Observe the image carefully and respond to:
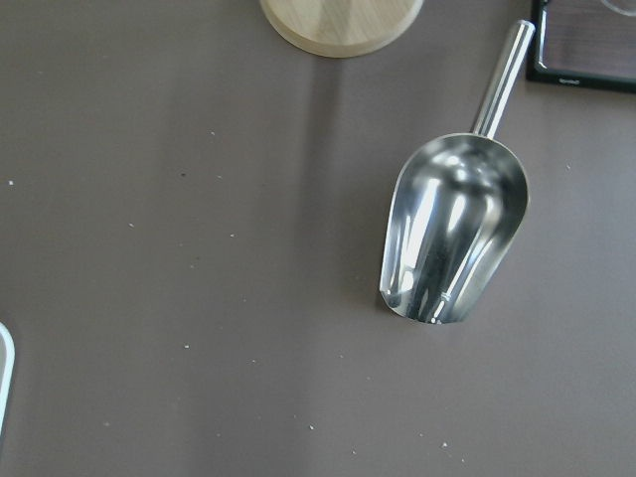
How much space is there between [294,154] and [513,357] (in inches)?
9.49

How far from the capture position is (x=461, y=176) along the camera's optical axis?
0.358m

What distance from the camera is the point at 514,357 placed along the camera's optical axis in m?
0.361

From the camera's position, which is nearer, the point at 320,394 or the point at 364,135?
the point at 320,394

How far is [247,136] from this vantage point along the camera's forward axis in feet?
1.295

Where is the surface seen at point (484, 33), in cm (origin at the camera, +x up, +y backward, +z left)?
(17.9, -40.3, -14.5)

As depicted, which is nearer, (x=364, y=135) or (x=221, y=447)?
(x=221, y=447)

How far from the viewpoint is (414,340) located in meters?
0.365

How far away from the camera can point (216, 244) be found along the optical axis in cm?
38.1

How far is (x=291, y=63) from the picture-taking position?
404 mm

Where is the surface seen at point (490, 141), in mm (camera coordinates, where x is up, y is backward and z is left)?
(71, -341, -127)

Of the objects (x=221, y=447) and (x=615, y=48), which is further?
(x=615, y=48)

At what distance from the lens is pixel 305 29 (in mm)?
396

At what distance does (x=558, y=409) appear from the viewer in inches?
13.93

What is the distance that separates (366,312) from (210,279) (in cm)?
13.0

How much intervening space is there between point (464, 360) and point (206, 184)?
255mm

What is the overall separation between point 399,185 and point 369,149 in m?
0.059

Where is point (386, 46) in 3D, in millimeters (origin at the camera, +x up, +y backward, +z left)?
(168, -404, -59)

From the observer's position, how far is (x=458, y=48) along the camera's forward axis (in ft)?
1.317

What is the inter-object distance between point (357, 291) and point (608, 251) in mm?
206

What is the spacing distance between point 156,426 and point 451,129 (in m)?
0.341
